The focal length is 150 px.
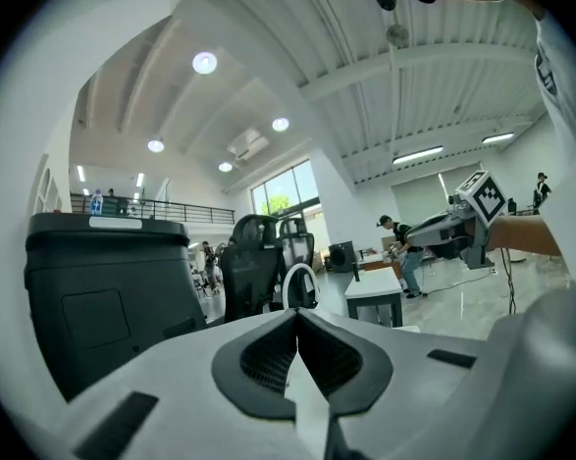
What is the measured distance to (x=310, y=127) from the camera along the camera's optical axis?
5.613 feet

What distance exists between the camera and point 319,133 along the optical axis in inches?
73.49

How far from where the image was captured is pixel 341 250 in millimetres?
3951

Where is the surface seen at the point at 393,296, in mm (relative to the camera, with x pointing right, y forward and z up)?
(728, 832, -455)

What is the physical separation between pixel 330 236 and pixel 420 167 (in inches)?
146.56

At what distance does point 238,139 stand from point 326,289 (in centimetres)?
565.4

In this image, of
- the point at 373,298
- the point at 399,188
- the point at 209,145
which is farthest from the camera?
the point at 209,145

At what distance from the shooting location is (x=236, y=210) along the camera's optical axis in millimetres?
7044

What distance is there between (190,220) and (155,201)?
157.5 centimetres

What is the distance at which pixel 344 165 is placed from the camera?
3.05m

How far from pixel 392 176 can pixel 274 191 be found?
4374 mm

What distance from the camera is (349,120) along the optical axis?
1910mm

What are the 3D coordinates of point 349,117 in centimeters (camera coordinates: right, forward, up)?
(92.3, 184.9, 171.9)

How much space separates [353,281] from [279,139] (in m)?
5.52

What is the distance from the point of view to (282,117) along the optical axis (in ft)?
13.74

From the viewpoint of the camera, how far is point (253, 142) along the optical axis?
194.07 inches

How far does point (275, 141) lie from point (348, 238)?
442.9 centimetres

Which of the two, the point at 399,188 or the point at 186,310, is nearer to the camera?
the point at 186,310

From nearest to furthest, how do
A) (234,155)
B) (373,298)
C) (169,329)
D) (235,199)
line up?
(169,329) → (373,298) → (234,155) → (235,199)

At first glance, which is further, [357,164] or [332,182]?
[332,182]

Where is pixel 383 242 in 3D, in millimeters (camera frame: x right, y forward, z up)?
(2882, 4025, -371)

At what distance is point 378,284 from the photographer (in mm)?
1021

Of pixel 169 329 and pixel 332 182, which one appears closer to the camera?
pixel 169 329
